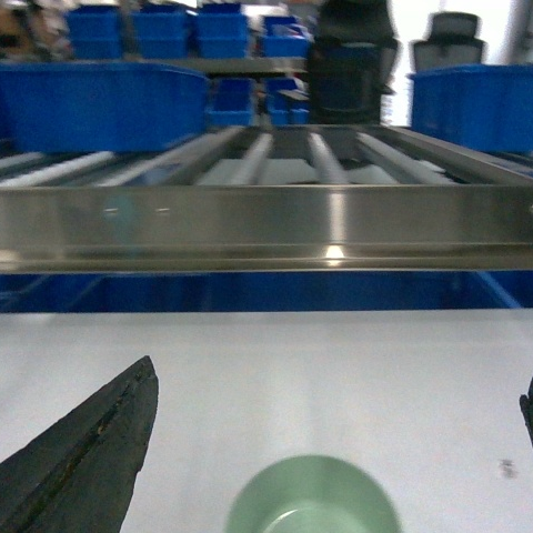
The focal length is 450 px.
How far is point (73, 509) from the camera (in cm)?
6.9
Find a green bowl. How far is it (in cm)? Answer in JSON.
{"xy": [315, 495], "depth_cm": 35.3}
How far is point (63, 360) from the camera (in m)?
0.515
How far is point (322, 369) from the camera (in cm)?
50.6
